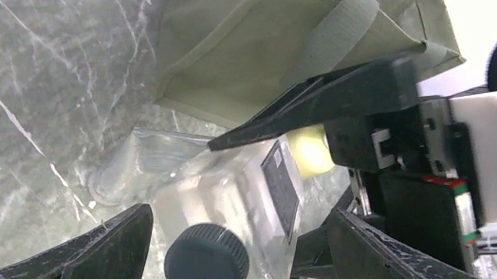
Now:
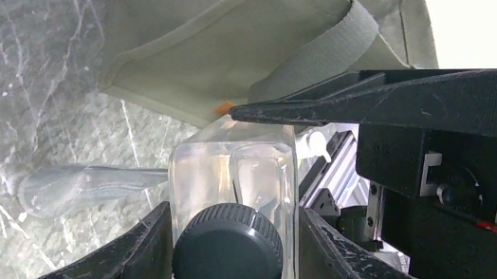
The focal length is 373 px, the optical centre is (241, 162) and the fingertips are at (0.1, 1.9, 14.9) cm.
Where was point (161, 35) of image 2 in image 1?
[196, 45]
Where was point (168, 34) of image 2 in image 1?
[201, 43]
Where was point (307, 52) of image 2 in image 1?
[318, 34]
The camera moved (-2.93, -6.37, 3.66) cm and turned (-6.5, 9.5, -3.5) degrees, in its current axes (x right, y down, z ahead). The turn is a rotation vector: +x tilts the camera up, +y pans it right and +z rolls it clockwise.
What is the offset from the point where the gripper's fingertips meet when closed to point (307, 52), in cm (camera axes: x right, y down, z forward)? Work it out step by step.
Match in image 1: (318, 34)
Lens distortion: small
Without the rotation = (318, 34) rotated by (6.5, -9.5, 3.5) degrees = (266, -9)
Parallax in y = -9 − 52 = -61 px
Pixels from centre = -9 − 162 = -171 px
Depth = (focal length × move down − pixels from centre × move ahead) / parallax = (373 × (-6.37) − (-171) × 3.66) / (-61) = (-2376.01 − (-625.86)) / (-61) = -1750.15 / (-61) = 28.7 cm
Right of the camera = (x − centre x) × depth / focal length = (307 − 241) × 28.7 / 373 = 5.1 cm
Down from the camera = (y − centre y) × depth / focal length = (52 − 162) × 28.7 / 373 = -8.5 cm
From the fingertips = (right, down, depth) − fingertips = (5.1, -8.5, 28.7) − (0.1, 1.9, 14.9) = (5.0, -10.4, 13.8) cm
Would closing now pinch that exact spot? no
